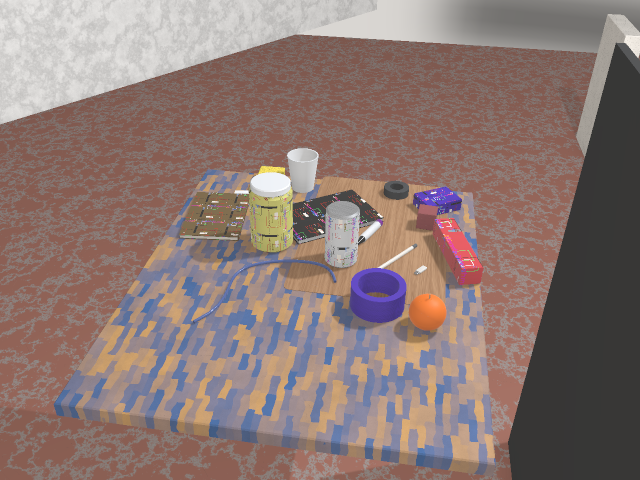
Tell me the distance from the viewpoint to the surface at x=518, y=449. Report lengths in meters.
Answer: 1.87 meters.
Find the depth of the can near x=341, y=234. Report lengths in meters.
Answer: Depth: 1.24 meters.
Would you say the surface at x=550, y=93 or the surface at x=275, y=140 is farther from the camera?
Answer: The surface at x=550, y=93 is farther.
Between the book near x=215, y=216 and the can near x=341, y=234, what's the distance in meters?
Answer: Somewhere around 0.34 meters.
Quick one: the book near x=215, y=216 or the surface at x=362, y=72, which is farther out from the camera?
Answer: The surface at x=362, y=72 is farther.
